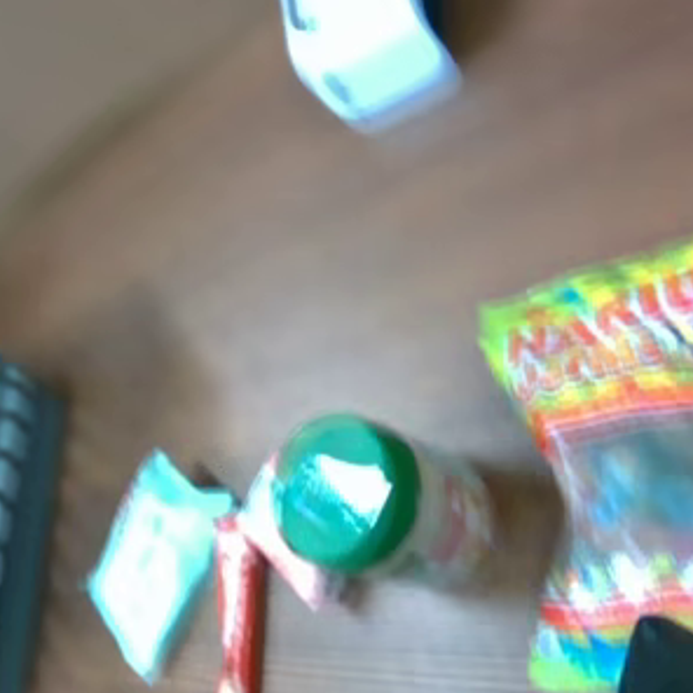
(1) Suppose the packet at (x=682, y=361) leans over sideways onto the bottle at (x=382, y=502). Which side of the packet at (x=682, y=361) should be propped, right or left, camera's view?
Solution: left
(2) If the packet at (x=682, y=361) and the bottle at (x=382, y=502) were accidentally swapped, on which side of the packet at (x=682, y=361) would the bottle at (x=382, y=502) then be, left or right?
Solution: right
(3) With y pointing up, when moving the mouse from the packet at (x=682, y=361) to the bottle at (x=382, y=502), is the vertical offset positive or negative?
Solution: negative
